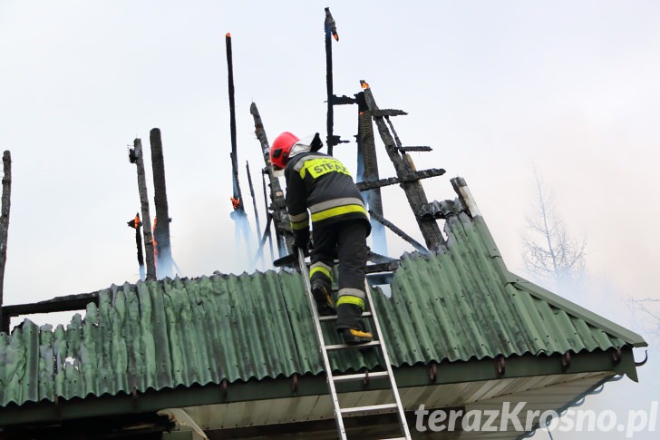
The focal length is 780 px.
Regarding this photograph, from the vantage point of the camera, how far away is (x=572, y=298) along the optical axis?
28875mm

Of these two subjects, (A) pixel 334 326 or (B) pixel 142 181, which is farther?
(B) pixel 142 181

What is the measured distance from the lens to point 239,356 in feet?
20.5

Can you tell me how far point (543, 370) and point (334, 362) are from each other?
1.73 meters

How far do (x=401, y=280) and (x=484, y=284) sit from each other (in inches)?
30.2

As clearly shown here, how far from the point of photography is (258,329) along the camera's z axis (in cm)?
654

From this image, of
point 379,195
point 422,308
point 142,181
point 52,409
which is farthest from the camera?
point 379,195

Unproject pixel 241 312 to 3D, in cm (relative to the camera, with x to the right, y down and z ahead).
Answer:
(-76, 79, 669)

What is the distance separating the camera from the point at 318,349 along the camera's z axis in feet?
20.9

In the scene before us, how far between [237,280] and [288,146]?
4.22 feet

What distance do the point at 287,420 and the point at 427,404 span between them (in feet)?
4.06

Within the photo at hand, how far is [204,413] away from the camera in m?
6.30

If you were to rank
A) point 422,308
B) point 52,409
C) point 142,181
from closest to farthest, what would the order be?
1. point 52,409
2. point 422,308
3. point 142,181

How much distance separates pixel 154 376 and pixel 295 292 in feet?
4.87

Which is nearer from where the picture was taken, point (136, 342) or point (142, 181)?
point (136, 342)

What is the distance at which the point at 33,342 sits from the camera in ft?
20.3

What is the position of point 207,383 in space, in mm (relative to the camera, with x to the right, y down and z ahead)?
(-938, 1247, 5984)

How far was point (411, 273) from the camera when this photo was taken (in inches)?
286

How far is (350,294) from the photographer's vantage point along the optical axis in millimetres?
6285

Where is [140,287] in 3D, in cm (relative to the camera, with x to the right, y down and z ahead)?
(-166, 59, 686)

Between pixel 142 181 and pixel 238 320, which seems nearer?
pixel 238 320

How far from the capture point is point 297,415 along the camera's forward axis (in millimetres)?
6699

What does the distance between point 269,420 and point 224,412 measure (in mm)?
555
